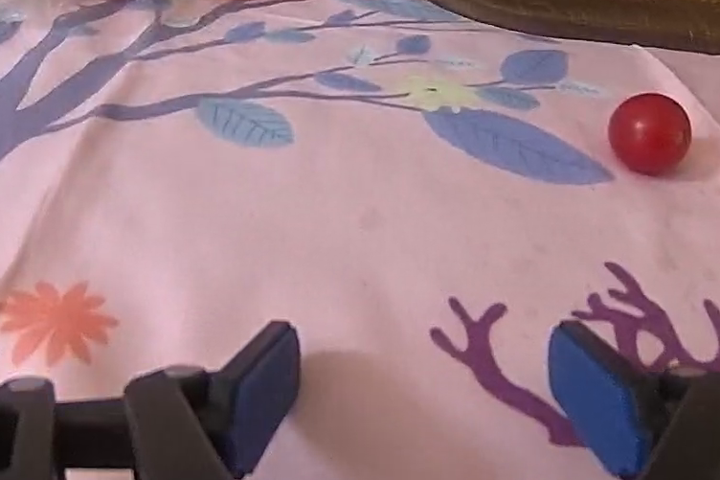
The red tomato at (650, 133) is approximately 3 centimetres in width.
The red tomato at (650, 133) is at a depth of 24 centimetres.
